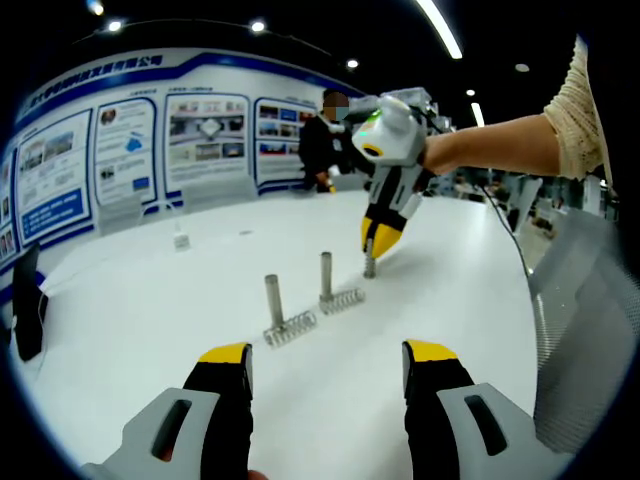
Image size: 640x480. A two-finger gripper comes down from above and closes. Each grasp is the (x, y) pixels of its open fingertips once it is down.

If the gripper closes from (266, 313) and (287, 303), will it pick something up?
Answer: Yes

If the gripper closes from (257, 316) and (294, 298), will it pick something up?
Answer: Yes

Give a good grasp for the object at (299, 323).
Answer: [[267, 322], [288, 292]]

